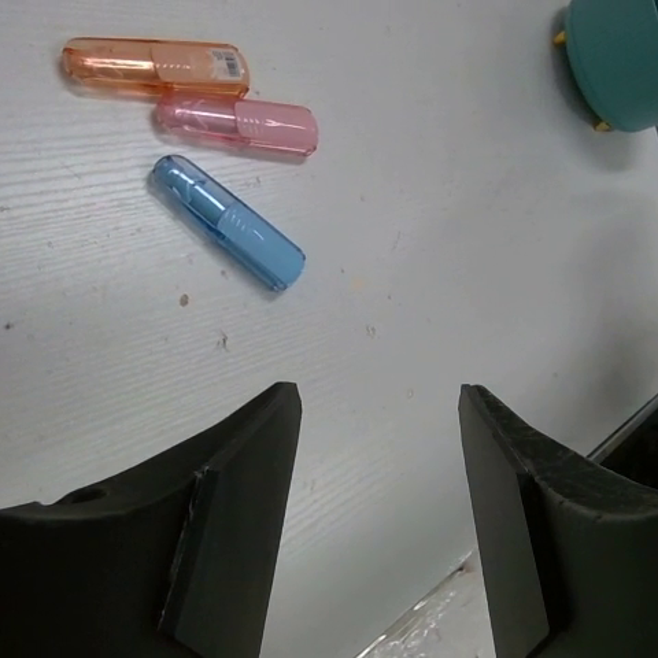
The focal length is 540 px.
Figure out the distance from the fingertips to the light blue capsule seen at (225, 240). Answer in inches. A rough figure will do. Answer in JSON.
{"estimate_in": 6}

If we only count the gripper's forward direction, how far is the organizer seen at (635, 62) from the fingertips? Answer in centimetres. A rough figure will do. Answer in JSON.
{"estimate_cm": 37}

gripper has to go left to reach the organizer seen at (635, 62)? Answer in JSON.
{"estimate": false}

